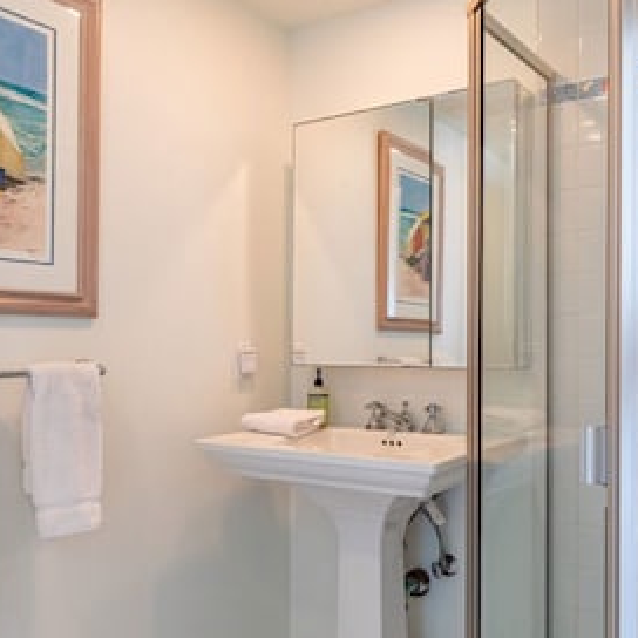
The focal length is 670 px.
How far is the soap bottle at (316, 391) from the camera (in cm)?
231.1
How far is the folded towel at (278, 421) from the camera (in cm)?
205.9
